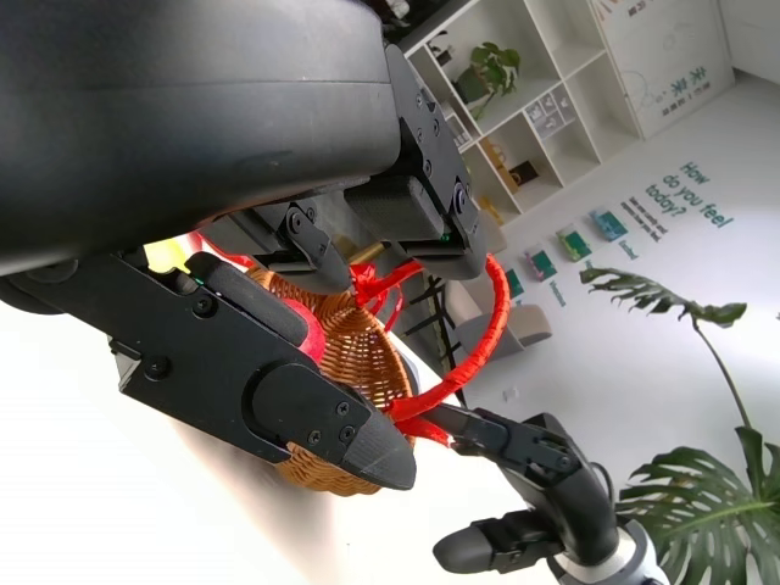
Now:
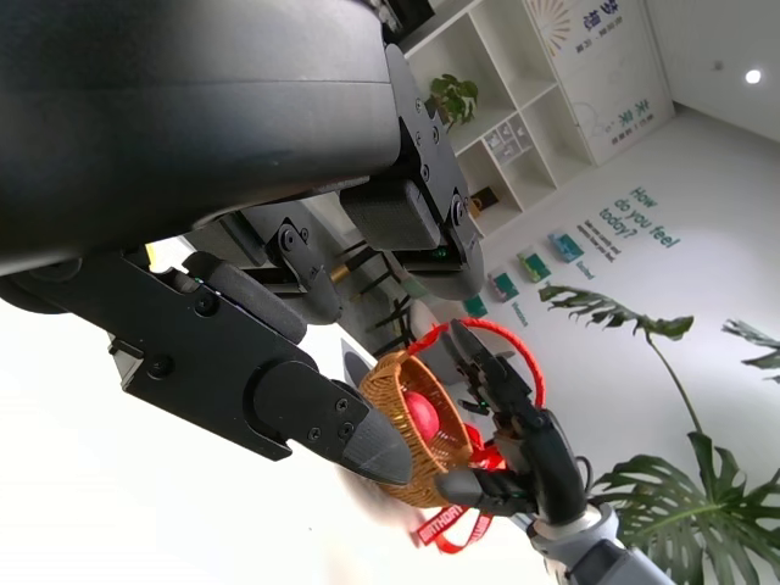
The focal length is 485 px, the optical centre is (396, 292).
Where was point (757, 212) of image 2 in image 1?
out of view
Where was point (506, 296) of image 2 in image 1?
[543, 275]
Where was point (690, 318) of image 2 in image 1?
[742, 305]
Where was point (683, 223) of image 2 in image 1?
[737, 202]
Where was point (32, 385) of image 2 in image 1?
[64, 404]
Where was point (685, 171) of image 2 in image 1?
[743, 144]
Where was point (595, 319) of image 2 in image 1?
[639, 304]
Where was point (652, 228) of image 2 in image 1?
[703, 206]
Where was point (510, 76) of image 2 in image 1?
[554, 43]
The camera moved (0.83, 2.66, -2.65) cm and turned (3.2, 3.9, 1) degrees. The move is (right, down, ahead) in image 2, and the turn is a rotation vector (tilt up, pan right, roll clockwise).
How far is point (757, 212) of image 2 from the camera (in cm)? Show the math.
Same point in image 1: out of view, so can't triangulate
Estimated depth ≈ 289.5 cm
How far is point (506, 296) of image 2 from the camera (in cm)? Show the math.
Same point in image 1: (543, 275)
Lens distortion: small
With the camera's turn undone = (543, 275) rotated by (-3.2, -3.9, -1) degrees = (507, 300)
Disparity in y = 300 − 296 = 4 px, too small to triangulate
Estimated depth ≈ 368.5 cm
